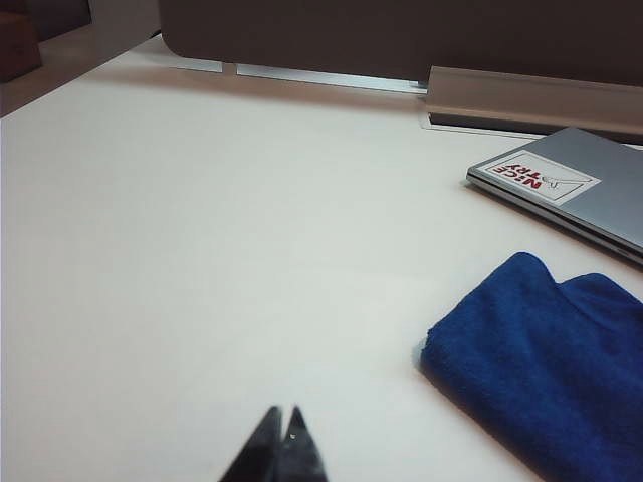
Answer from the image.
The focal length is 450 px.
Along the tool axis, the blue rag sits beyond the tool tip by 14 centimetres.
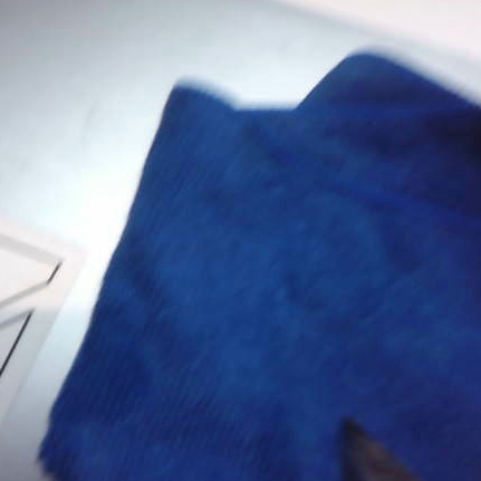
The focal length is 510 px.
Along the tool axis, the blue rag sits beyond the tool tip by 6 centimetres.
